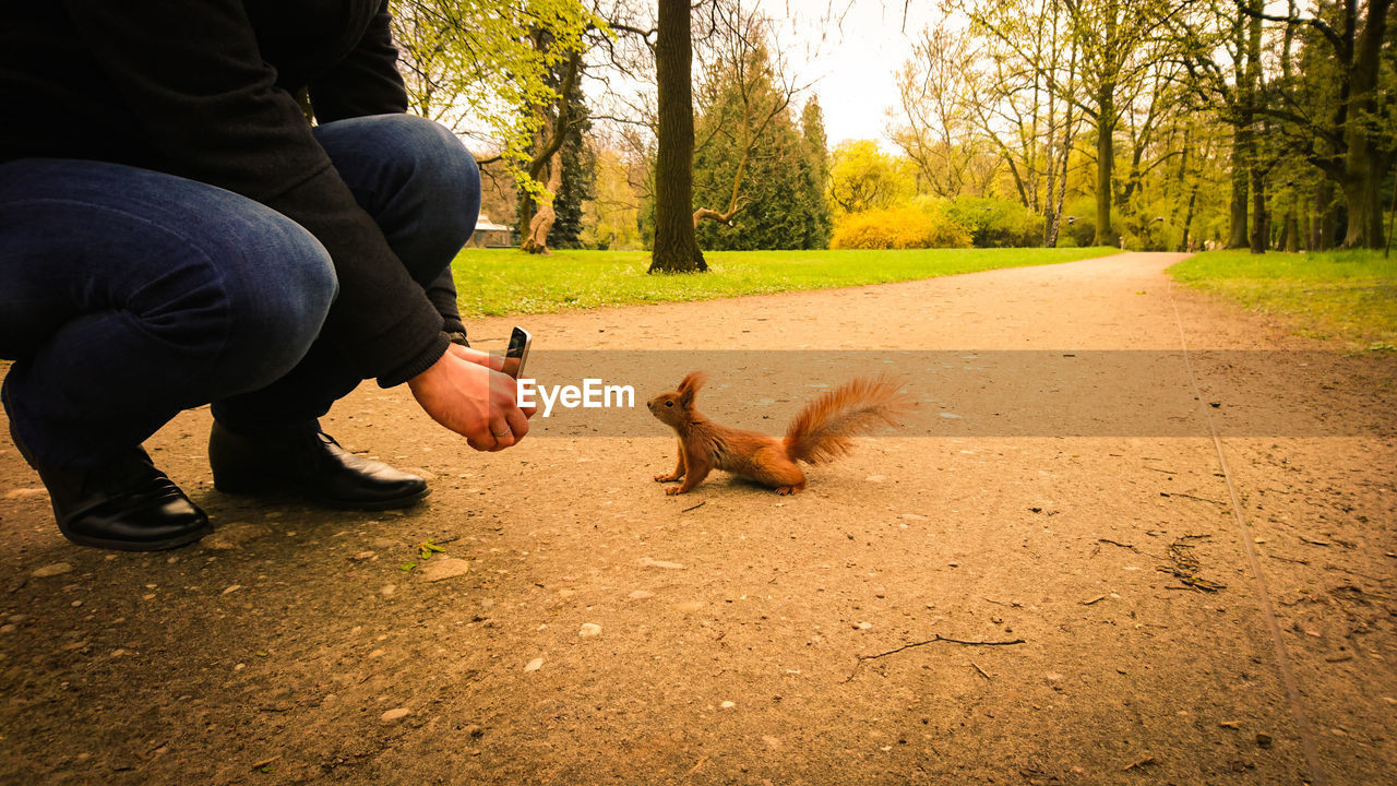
camera-nearest of the dry stick located at [923, 643] and the black leather shoe located at [306, 468] ... dry stick
longest side of the black leather shoe located at [306, 468] (inches) ... 10.2
